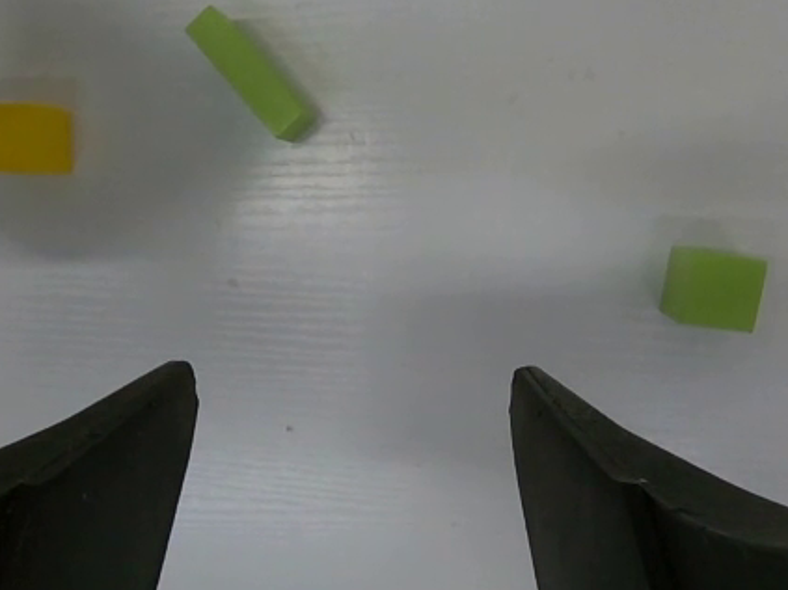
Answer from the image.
If the robot picked up the lime-green cube at (716, 285) and carried it over to the narrow yellow block at (19, 136), would it move up or down in the image?
Answer:
up
Should the gripper translate right or left in the image frame to increase separation from the lime-green cube at (716, 285)?
Answer:
left
To bring the lime-green cube at (716, 285) to the lime-green bar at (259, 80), should the robot move it toward the left or the right side of the image?
Answer:
left
Relative to the narrow yellow block at (19, 136), is the lime-green bar on the left or the right in the image?
Answer:
right
